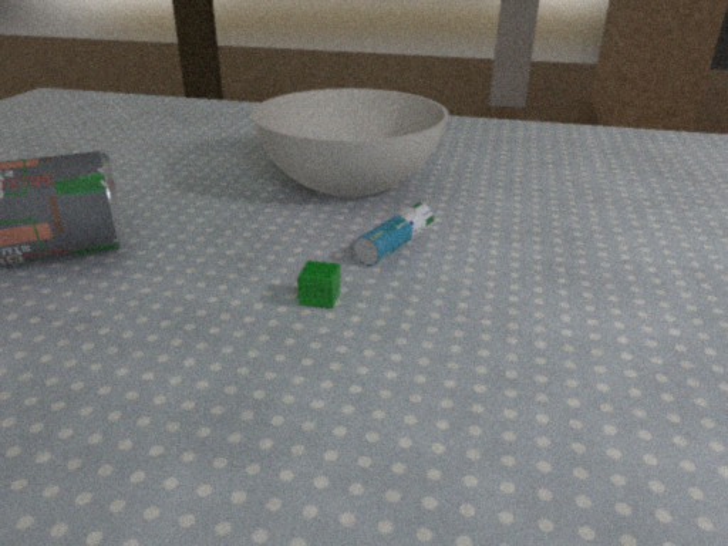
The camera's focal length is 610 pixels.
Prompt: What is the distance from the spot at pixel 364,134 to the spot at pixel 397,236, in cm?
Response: 20.4

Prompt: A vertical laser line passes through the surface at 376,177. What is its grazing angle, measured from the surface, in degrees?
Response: 35

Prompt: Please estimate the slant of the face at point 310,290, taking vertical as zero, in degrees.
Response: 0

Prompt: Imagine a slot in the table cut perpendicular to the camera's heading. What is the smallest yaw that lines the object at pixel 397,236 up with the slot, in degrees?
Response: 54

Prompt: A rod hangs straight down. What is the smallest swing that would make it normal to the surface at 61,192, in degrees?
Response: 54

